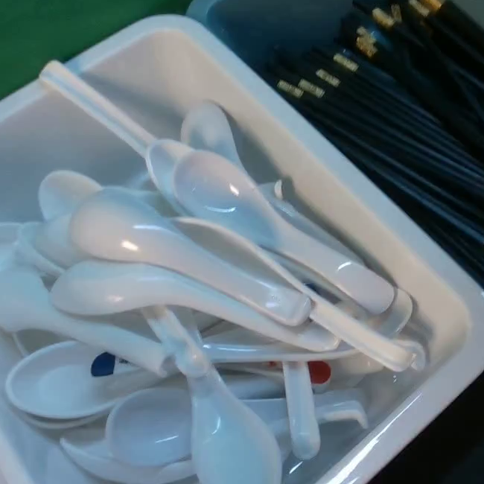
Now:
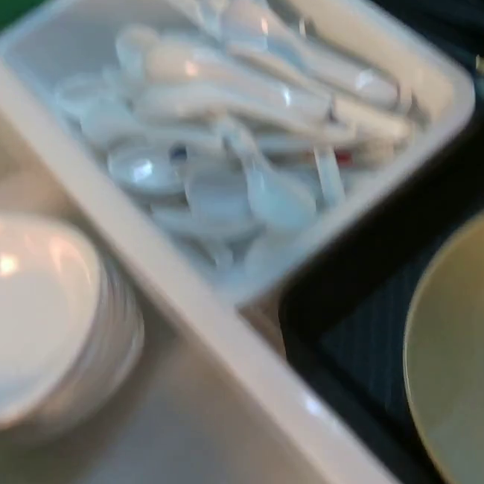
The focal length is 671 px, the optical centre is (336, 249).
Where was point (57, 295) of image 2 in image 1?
out of view
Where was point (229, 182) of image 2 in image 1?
[169, 405]
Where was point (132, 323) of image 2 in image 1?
out of view
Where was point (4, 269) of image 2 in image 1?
out of view
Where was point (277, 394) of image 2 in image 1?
out of view
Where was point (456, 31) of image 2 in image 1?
[461, 197]
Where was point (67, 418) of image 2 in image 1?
out of view
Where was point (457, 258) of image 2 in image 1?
out of view
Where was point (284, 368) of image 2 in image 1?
out of view
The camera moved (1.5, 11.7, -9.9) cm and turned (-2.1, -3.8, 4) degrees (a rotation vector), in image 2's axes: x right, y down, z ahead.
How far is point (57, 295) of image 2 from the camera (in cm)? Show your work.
Same point in image 1: out of view, so can't triangulate
Estimated depth ≈ 38.3 cm
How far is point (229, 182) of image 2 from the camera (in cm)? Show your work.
Same point in image 1: (169, 405)
Lens distortion: small
Without the rotation = (169, 405) rotated by (2.1, 3.8, -4) degrees = (227, 387)
Shift in y = 387 − 182 = 205 px
Pixels from centre = 387 − 249 = 138 px
Depth = (focal length × move down − pixels from centre × move ahead) / shift = (671 × 11.7 − 138 × (-9.9)) / 205 = (7850.7 − (-1366.2)) / 205 = 9216.9 / 205 = 45.0 cm
